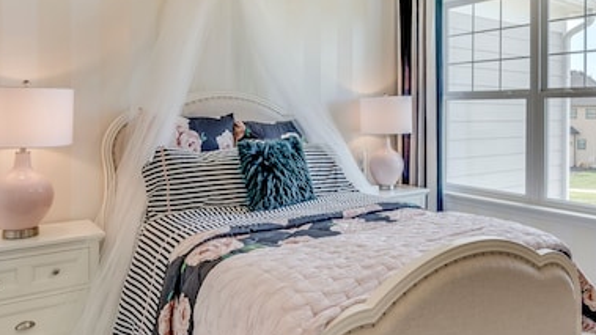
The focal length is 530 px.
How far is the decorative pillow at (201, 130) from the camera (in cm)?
324.2
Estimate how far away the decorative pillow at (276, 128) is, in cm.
344.9
